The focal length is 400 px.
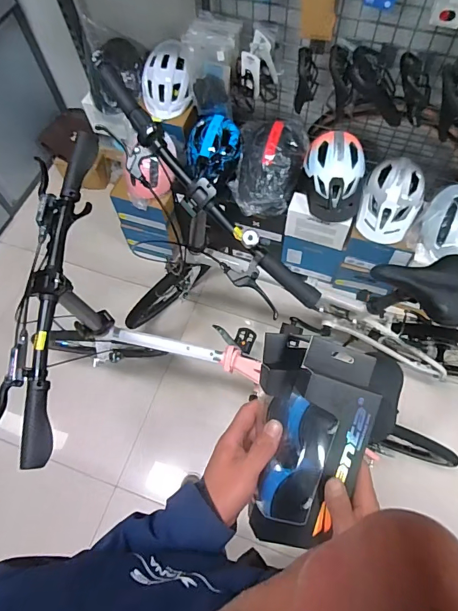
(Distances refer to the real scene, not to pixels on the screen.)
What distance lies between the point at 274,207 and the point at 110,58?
85.1 cm

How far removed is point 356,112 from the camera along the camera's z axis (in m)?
1.396

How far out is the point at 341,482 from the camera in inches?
17.74

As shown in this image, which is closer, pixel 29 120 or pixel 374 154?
pixel 374 154

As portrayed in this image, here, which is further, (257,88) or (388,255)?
(388,255)

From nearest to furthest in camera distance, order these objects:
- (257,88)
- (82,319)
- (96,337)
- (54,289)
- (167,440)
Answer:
(54,289) < (82,319) < (96,337) < (257,88) < (167,440)

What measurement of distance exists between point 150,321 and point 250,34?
3.610 ft

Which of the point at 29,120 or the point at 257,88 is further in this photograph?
the point at 29,120

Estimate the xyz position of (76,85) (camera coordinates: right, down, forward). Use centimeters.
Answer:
(-73.8, -106.5, 195.5)

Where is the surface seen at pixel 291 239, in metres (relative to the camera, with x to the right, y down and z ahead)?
(0.251, -0.267, 1.613)

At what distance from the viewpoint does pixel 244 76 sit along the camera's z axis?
1246 mm

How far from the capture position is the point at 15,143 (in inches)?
72.11

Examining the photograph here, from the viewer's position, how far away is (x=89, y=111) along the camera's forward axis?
161.4 centimetres

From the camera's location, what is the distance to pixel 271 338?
1.658 feet

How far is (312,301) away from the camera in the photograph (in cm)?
73.9

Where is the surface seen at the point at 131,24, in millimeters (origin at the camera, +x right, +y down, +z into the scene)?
(-372, -1069, 1524)

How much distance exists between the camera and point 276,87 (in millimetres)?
1364

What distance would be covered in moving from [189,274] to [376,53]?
0.863 metres

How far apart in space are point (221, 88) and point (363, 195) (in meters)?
0.617

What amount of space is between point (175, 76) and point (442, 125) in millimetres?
941

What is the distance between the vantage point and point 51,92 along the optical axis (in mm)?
1878

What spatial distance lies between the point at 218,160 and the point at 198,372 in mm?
839

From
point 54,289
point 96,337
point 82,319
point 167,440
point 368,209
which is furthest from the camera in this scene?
point 167,440
